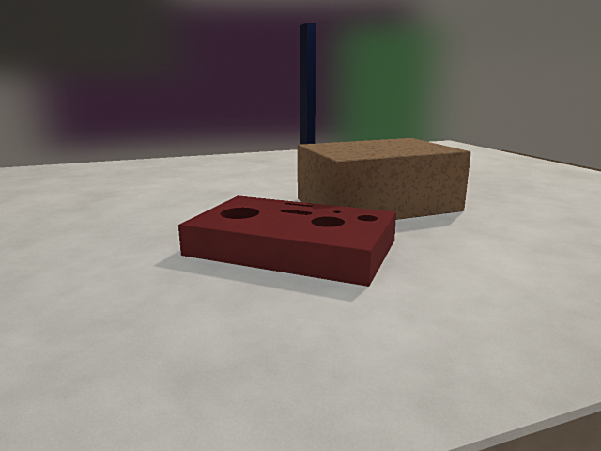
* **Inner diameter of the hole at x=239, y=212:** 3.0 centimeters
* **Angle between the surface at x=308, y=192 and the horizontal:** 90°
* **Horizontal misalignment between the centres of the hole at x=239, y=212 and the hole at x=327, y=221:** 6.9 centimeters
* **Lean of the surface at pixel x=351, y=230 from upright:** 90°
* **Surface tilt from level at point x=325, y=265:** 90°
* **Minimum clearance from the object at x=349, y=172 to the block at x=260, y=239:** 1.3 centimeters
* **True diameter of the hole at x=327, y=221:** 2.4 centimeters
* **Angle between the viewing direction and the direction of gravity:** 71°
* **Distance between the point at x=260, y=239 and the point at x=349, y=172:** 11.2 centimeters
